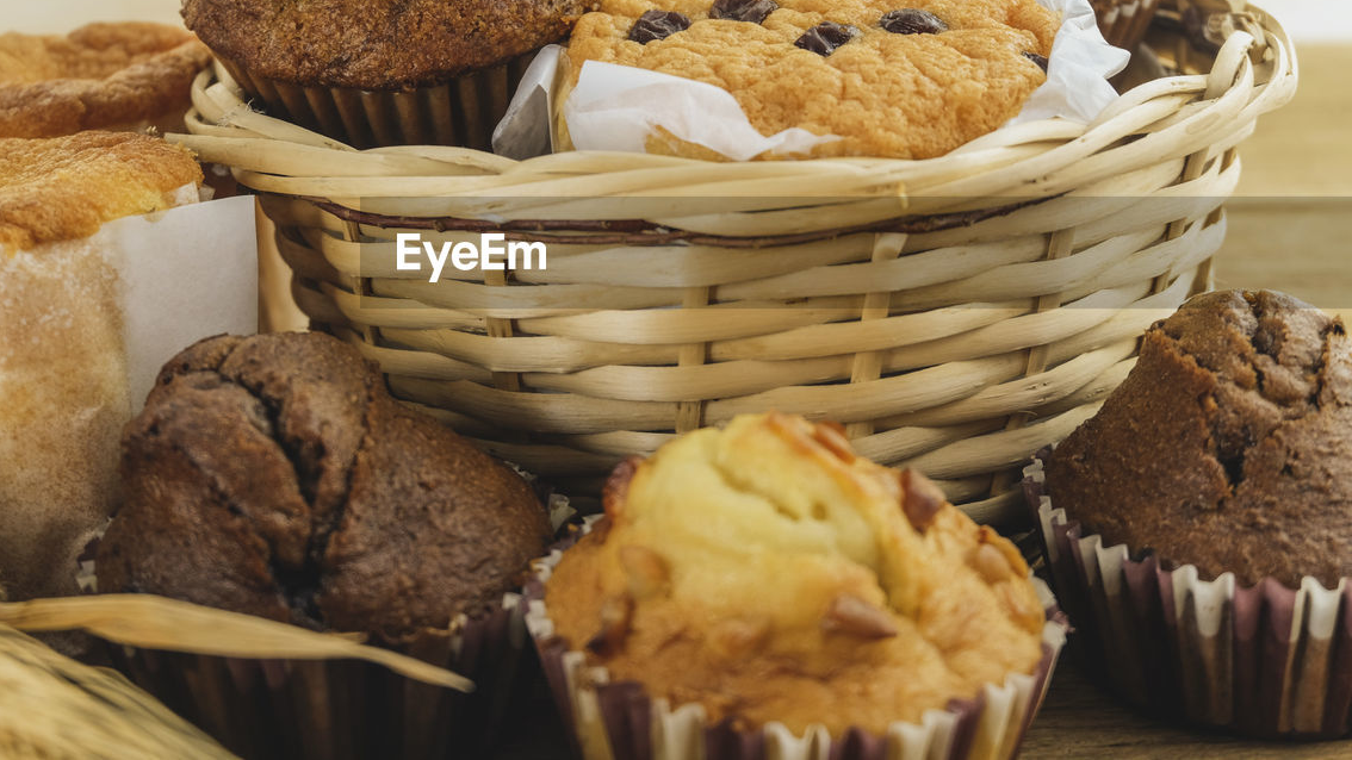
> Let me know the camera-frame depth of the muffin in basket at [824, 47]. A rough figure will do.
34 cm
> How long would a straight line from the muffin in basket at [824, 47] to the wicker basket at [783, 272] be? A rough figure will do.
5 cm
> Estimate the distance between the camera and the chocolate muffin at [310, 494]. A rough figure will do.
30 cm
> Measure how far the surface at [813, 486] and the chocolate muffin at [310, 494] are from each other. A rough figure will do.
7 cm
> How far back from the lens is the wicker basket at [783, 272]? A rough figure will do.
32 cm
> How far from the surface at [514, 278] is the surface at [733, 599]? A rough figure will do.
7 cm
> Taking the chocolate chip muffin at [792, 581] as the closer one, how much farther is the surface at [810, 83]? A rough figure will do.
5 cm
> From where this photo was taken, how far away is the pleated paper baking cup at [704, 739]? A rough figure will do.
27 cm
